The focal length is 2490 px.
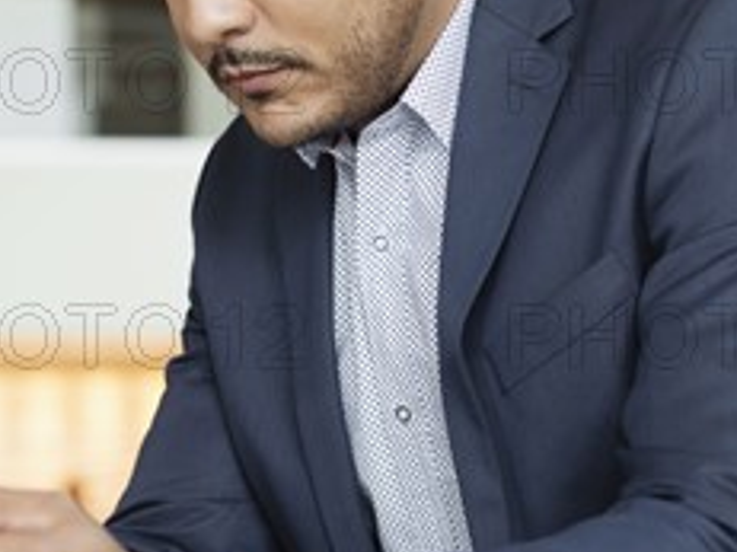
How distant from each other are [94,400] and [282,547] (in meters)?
9.06

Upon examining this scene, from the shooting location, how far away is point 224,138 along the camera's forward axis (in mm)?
1891

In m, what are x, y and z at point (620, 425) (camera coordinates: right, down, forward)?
(0.16, 0.09, 1.58)

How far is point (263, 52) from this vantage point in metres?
1.61

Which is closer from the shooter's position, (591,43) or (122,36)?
(591,43)

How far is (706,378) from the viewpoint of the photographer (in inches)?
57.4

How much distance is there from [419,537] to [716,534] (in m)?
0.33

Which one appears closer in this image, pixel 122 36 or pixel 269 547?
pixel 269 547

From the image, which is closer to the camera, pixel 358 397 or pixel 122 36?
pixel 358 397

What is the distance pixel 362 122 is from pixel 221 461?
0.27 metres

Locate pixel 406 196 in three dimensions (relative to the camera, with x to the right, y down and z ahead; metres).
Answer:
(0.03, -0.05, 1.72)

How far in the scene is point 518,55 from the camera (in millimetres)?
1674

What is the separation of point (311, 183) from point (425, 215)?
0.39ft

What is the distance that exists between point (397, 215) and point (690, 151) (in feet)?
0.81

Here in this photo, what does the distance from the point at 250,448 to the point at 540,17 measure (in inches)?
14.2

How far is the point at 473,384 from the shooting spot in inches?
62.8

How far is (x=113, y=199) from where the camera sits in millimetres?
10468

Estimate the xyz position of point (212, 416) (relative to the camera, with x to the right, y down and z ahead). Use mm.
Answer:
(-114, 102, 1816)

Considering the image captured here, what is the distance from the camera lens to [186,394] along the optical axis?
1.83 m

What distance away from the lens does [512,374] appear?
1588 millimetres

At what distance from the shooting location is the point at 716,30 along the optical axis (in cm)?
161
